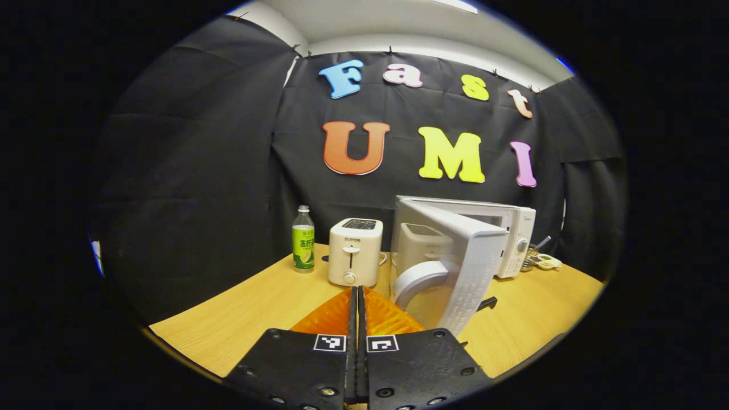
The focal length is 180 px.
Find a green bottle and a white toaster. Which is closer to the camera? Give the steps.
Green bottle: pixel (303, 239), depth ≈ 44.5 cm
White toaster: pixel (355, 259), depth ≈ 38.9 cm
Compare the depths: 38.9 < 44.5
Answer: white toaster
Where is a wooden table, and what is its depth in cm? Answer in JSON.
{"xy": [245, 310], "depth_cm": 23.9}
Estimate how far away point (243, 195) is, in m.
0.662
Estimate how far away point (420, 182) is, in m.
0.775
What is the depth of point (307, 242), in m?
0.450
